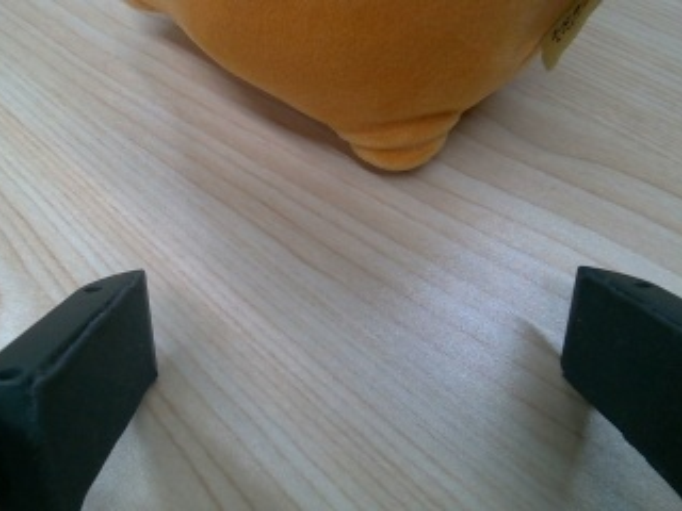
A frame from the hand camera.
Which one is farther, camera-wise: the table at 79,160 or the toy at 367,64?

the table

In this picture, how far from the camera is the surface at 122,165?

5 in

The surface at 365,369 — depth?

4 in

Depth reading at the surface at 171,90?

5 in

